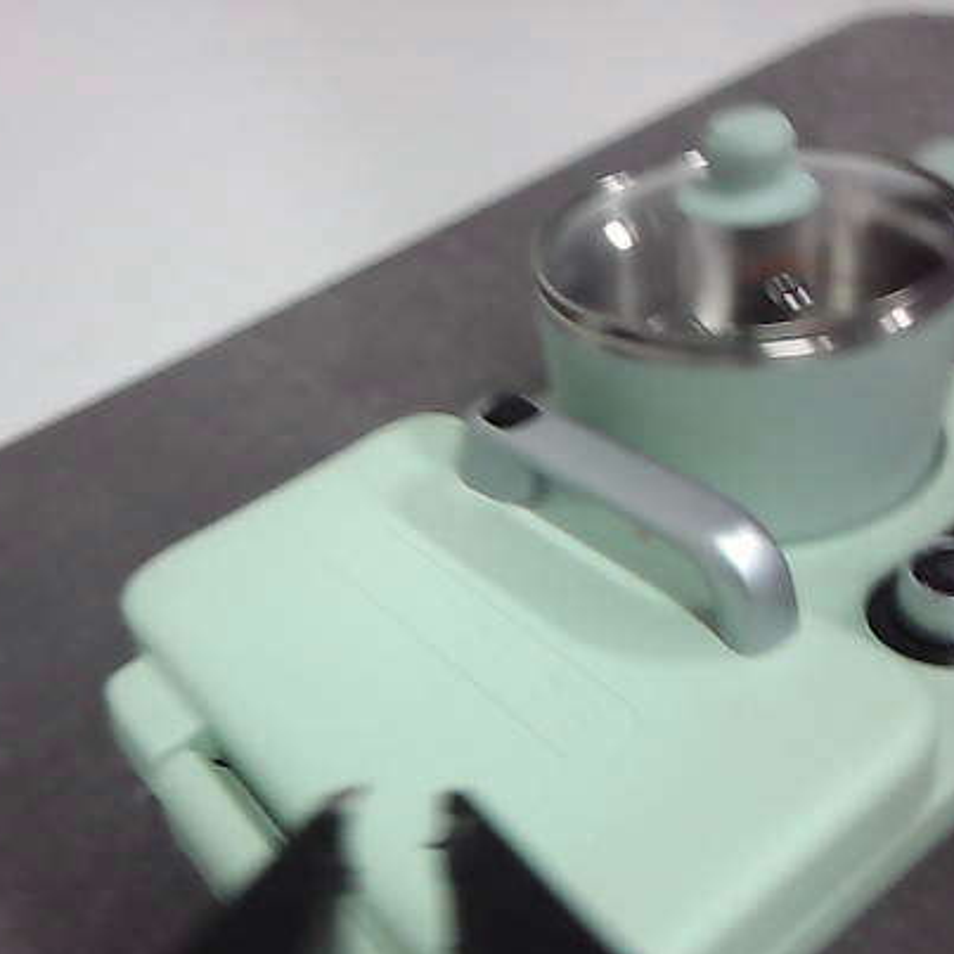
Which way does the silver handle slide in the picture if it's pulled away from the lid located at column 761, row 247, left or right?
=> Left
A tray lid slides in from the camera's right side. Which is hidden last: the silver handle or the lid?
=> The silver handle
